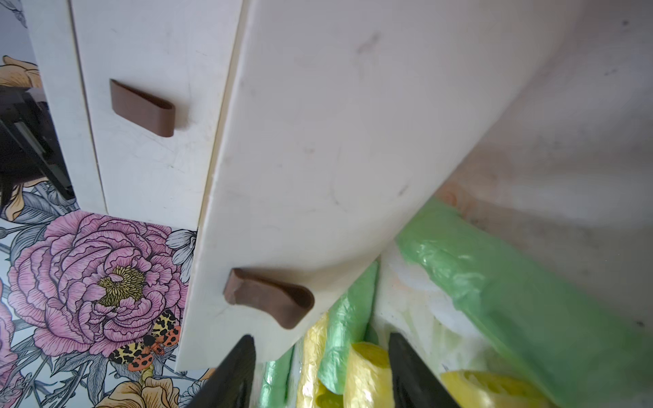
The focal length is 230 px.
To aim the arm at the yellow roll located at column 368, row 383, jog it 3.3 cm right and 8.3 cm down.
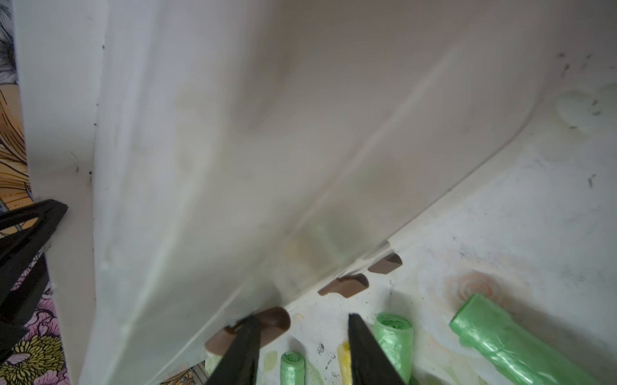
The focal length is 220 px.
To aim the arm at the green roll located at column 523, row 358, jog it 16.1 cm right and 7.9 cm down.
